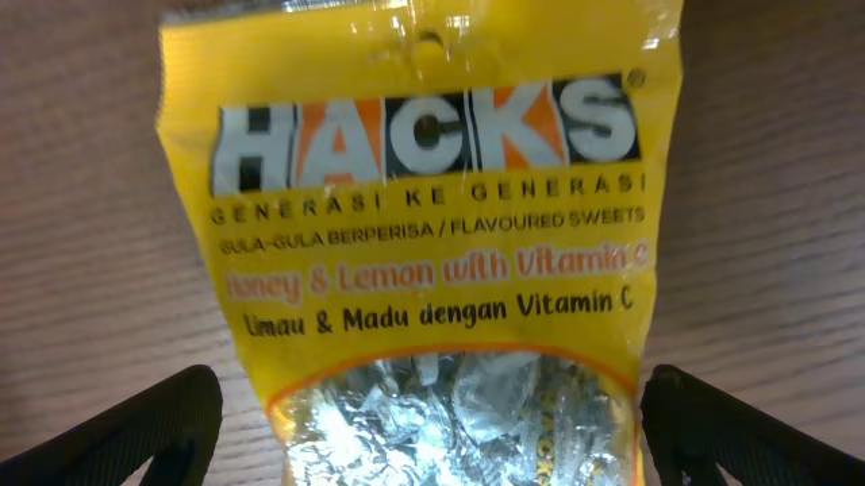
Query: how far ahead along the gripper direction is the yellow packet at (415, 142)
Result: 1.7 centimeters
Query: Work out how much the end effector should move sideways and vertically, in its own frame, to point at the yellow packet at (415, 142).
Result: 0.3 centimeters to the left, 5.2 centimeters up
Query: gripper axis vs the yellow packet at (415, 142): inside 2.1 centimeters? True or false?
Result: false
